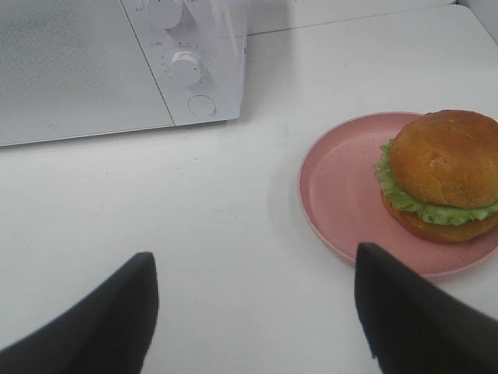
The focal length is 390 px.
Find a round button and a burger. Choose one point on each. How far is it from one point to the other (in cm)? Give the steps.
Round button: pixel (201, 105), depth ≈ 50.2 cm
Burger: pixel (436, 171), depth ≈ 32.5 cm
Offset in the image plane ≈ 23.4 cm
Depth offset = 50.2 - 32.5 = 17.7 cm
Total distance = sqrt(offset in the image plane^2 + depth offset^2) = sqrt(23.4^2 + 17.7^2) = 29.3 cm
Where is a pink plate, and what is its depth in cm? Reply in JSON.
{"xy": [339, 188], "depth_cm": 43.6}
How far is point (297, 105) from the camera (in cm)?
54.5
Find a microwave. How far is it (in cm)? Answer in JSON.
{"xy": [90, 66], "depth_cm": 46.3}
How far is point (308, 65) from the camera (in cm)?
60.1
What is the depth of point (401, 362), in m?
0.091
